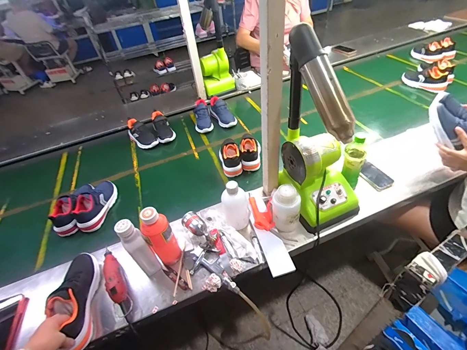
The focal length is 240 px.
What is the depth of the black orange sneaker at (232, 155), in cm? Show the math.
Opposite edges: (226, 139), (233, 177)
Real span parallel to the image plane ≈ 16.6 cm
Apparent span = √((233 - 226)² + (177 - 139)²) = 39 px
Distance from the camera = focal length · real span / apparent span = 240 · 16.6 / 39 = 102.2 cm
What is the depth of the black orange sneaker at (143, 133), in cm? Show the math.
Opposite edges: (128, 119), (153, 147)
Real span parallel to the image plane ≈ 18.0 cm
Apparent span = √((153 - 128)² + (147 - 119)²) = 38 px
Distance from the camera = focal length · real span / apparent span = 240 · 18.0 / 38 = 113.7 cm
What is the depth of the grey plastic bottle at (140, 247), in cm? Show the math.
Opposite edges: (119, 220), (154, 274)
Real span parallel to the image plane ≈ 16.9 cm
Apparent span = √((154 - 119)² + (274 - 220)²) = 64 px
Distance from the camera = focal length · real span / apparent span = 240 · 16.9 / 64 = 63.4 cm
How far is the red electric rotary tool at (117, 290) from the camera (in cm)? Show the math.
Opposite edges: (108, 249), (128, 323)
Real span parallel to the image plane ≈ 21.0 cm
Apparent span = √((128 - 108)² + (323 - 249)²) = 77 px
Distance from the camera = focal length · real span / apparent span = 240 · 21.0 / 77 = 65.5 cm
